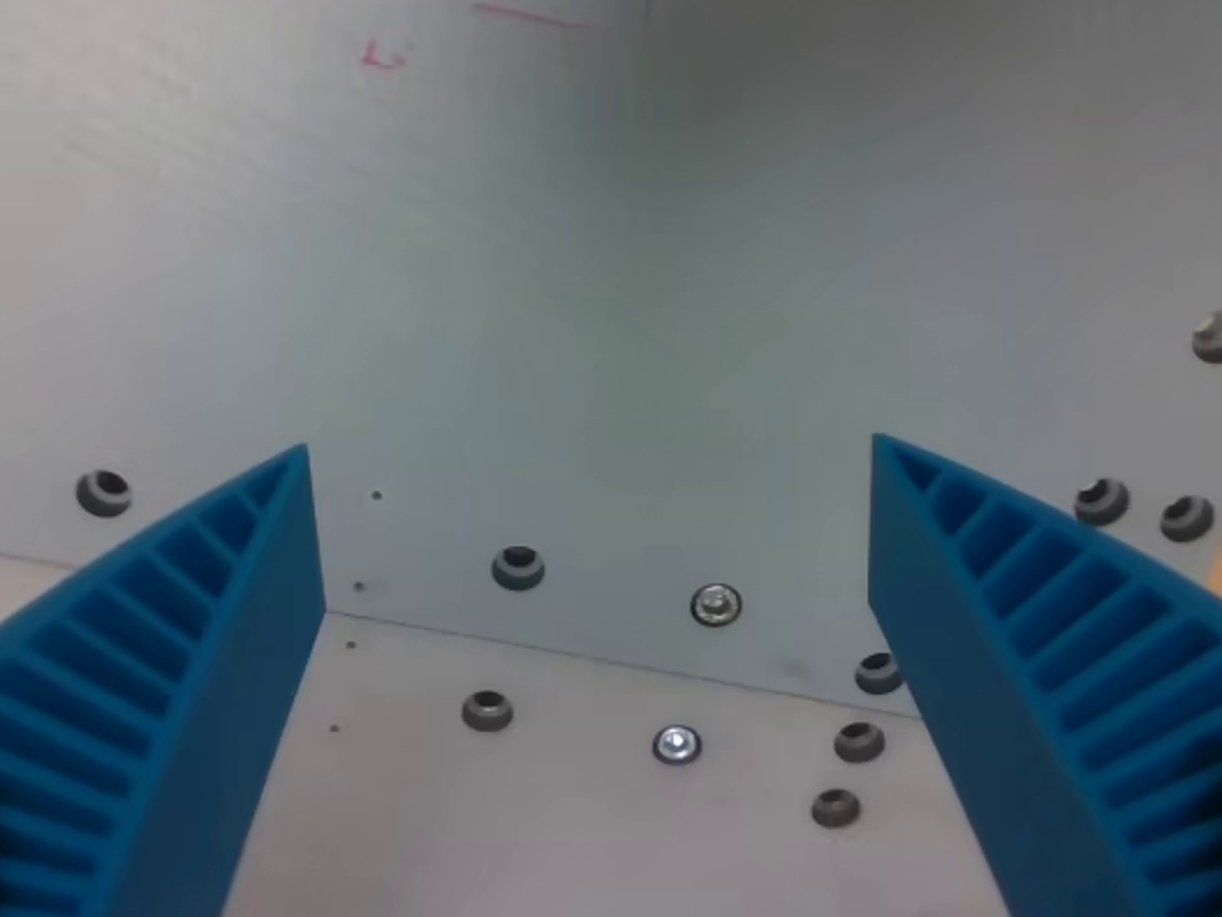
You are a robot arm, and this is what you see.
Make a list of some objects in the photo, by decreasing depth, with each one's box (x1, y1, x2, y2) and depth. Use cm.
metal screw: [653, 725, 701, 764], 51.1 cm
metal screw: [690, 584, 743, 628], 48.8 cm

